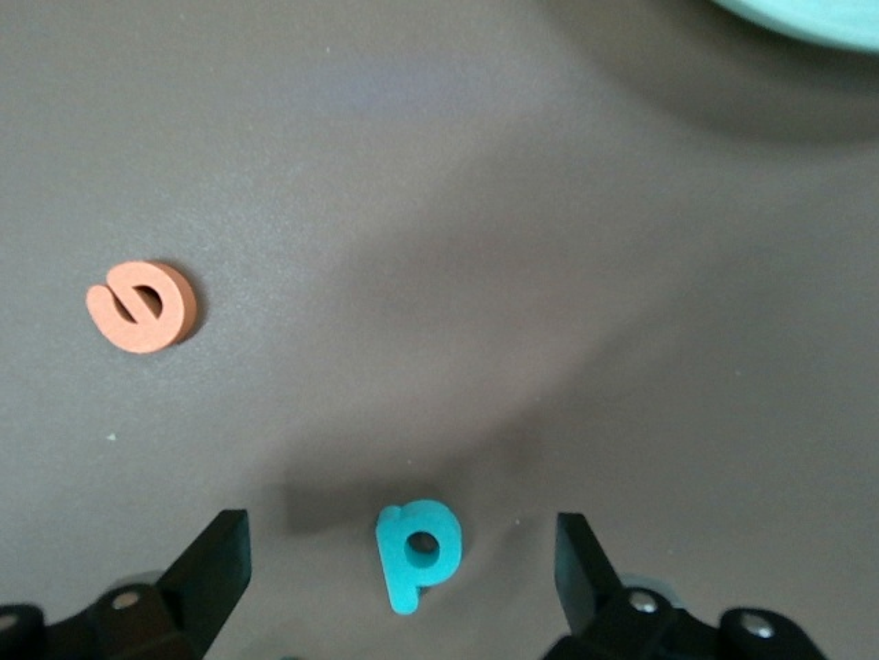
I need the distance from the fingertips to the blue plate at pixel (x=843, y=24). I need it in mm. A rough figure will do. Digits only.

170

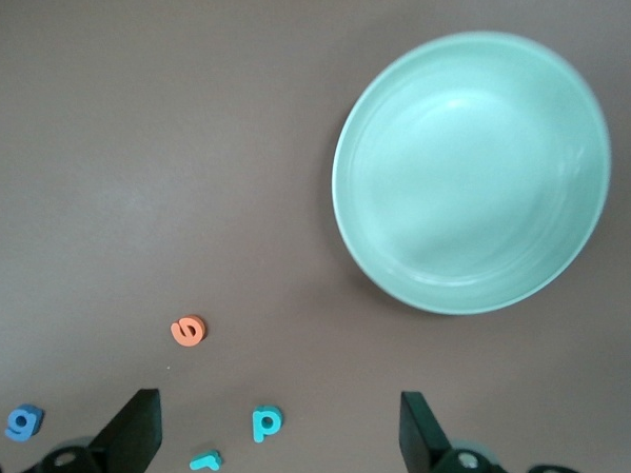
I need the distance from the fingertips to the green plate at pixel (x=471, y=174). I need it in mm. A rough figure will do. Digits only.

233

